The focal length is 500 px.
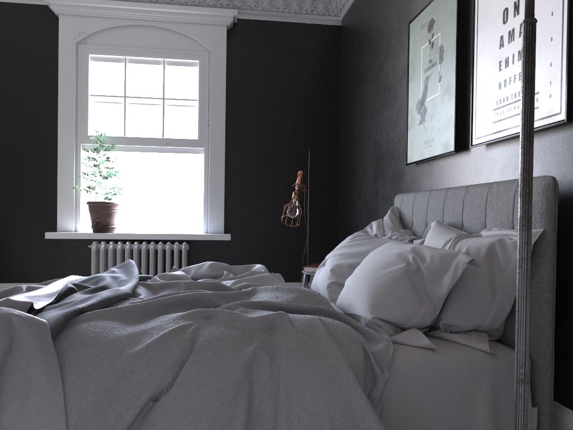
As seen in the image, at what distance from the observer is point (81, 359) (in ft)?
5.79

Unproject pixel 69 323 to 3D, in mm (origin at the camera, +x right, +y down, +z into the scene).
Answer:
(-847, 383, 1933)

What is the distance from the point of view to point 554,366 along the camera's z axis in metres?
2.17

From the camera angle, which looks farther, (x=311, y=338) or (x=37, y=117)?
(x=37, y=117)

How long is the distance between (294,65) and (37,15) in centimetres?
295

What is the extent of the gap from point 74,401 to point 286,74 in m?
4.99

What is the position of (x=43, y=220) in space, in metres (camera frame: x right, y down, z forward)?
(-2.75, -0.05, 5.62)

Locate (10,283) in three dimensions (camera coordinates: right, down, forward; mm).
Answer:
(-3107, 653, 5582)

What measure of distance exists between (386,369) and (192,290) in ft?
4.04

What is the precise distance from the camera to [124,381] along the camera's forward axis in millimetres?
1740

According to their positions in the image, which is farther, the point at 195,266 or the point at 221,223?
the point at 221,223

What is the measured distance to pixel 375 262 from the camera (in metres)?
2.39

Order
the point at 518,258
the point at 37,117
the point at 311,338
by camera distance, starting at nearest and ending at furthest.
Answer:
1. the point at 518,258
2. the point at 311,338
3. the point at 37,117

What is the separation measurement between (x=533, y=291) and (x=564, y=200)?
16.4 inches

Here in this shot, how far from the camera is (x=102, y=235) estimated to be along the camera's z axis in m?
5.43

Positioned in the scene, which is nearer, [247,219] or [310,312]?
[310,312]

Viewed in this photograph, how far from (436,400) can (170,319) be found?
3.64ft

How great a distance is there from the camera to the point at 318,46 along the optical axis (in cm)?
602

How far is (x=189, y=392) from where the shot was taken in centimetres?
173

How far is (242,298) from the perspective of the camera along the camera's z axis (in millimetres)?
2544

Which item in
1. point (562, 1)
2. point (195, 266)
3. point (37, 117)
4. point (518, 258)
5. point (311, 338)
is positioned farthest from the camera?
point (37, 117)

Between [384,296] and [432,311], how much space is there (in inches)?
8.5

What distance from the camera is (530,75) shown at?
1.29 meters
